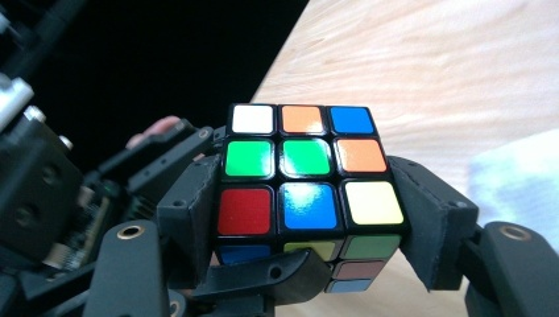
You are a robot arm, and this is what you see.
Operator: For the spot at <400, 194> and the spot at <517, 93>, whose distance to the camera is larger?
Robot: the spot at <517, 93>
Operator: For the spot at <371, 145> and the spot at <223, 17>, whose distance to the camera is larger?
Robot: the spot at <223, 17>
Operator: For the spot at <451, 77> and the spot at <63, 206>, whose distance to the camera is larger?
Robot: the spot at <451, 77>
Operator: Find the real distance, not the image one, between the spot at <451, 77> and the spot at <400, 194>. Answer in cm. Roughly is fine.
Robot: 19 centimetres
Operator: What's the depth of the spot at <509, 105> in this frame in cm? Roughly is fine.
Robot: 18 centimetres
